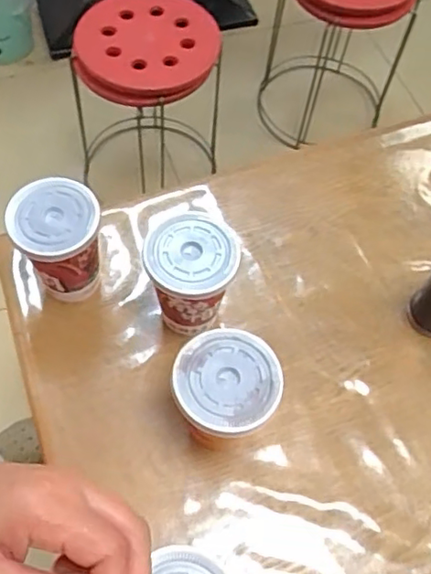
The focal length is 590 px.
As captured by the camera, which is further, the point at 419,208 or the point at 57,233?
the point at 419,208

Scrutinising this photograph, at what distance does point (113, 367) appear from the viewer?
2.006 ft

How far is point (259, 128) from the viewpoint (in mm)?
1821

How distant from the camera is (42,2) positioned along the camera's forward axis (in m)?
1.869

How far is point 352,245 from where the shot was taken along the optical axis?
0.703 metres

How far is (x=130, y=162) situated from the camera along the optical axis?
1826mm

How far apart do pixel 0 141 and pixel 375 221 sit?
152.5 centimetres

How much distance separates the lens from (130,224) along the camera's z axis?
2.265ft

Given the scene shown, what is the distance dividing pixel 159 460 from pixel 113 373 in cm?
10.0

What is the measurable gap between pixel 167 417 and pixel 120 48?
2.975 feet

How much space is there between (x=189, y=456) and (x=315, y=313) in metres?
0.207

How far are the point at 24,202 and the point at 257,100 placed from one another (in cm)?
140.0

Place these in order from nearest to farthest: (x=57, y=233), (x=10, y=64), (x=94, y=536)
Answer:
1. (x=94, y=536)
2. (x=57, y=233)
3. (x=10, y=64)

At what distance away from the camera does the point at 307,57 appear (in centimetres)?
183.7

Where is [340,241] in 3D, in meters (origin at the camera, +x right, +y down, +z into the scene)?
(0.147, -0.054, 0.703)

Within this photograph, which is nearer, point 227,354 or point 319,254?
point 227,354

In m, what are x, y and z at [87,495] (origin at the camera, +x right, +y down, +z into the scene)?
(-0.063, 0.101, 0.289)

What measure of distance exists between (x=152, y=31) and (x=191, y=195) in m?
0.706

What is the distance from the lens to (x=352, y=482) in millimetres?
574

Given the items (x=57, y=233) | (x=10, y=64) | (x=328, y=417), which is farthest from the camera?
(x=10, y=64)

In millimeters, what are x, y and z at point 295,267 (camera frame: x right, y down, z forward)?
(90, -23, 677)

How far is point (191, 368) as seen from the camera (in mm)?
483
